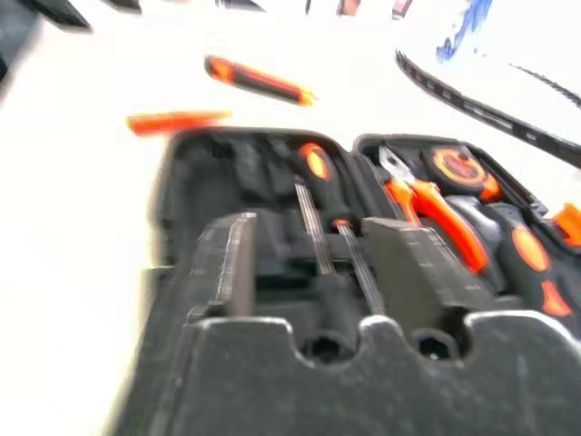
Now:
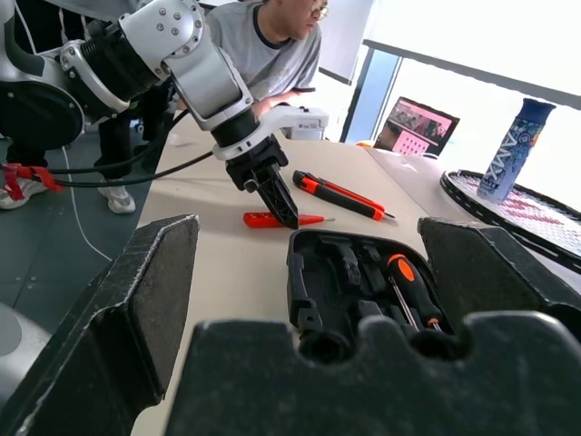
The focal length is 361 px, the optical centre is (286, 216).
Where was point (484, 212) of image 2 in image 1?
[435, 85]
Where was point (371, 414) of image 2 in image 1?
on the gripper
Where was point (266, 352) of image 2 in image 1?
on the gripper
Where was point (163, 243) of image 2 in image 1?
on the gripper
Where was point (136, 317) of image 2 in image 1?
on the gripper
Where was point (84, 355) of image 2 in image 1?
on the gripper
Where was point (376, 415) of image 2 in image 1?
on the gripper
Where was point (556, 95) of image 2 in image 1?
out of view
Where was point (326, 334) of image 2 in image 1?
on the gripper
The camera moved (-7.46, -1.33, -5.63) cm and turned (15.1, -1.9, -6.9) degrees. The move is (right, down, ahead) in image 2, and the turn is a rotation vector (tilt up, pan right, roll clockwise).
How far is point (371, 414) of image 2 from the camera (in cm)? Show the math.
In image 1: it moves with the camera, so can't triangulate
Depth ~ 3.9 cm
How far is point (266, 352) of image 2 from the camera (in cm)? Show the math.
In image 1: it moves with the camera, so can't triangulate
Depth ~ 4.7 cm
